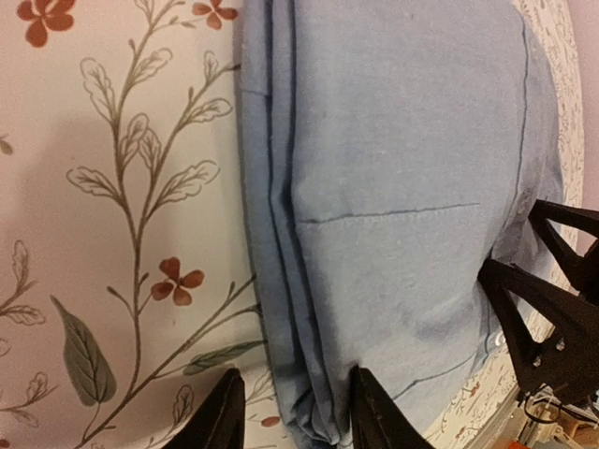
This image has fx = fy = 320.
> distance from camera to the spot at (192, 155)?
Roughly 3.1 in.
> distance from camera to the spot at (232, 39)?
Roughly 3.0 in.
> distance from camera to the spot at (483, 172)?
Roughly 5.1 in.
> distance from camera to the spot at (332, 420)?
Roughly 3.9 in.
